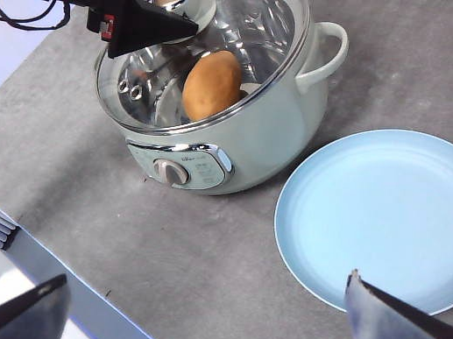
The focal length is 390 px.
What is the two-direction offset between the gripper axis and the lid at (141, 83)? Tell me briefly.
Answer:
Slide 8.2 centimeters to the left and 4.0 centimeters up.
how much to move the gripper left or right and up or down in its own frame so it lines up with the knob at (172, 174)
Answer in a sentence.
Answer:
Move the gripper 3.8 centimeters to the left and 4.3 centimeters down.
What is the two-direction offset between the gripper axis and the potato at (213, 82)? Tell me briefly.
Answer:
Slide 0.5 centimeters to the right and 4.5 centimeters up.
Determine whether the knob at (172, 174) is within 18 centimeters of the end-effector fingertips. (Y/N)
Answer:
N
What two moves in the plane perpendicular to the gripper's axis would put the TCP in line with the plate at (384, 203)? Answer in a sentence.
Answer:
Move the gripper 17.7 centimeters to the right and 6.8 centimeters down.
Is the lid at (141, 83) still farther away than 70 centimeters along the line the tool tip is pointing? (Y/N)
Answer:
N
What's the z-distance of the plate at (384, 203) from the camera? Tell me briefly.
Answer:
It's 40.1 centimeters away.
